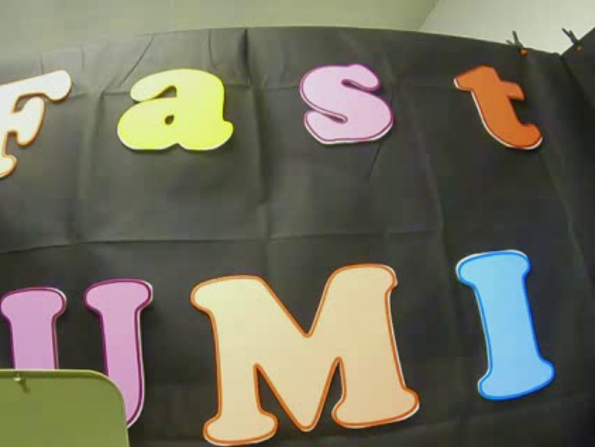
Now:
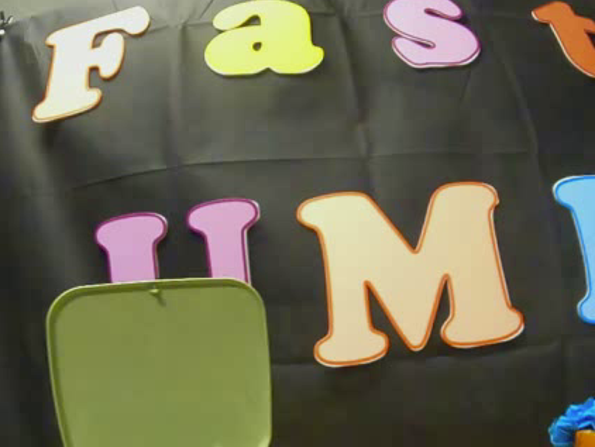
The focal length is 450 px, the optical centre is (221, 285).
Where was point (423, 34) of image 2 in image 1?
[337, 108]
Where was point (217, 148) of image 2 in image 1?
[119, 226]
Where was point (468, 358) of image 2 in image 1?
[361, 438]
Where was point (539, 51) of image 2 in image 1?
[456, 121]
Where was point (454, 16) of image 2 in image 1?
[371, 87]
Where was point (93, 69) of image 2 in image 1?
[12, 135]
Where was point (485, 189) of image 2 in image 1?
[384, 271]
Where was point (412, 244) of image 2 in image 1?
[305, 328]
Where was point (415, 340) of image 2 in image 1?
[305, 421]
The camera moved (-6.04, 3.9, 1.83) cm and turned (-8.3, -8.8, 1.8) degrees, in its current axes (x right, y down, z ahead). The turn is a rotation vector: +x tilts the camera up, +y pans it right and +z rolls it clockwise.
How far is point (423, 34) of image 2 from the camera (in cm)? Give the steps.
In image 1: (337, 108)
Lens distortion: too large to triangulate
Depth by eye ≈ 68.4 cm
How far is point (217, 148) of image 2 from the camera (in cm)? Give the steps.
In image 1: (119, 226)
Lens distortion: too large to triangulate
Depth by eye ≈ 74.2 cm
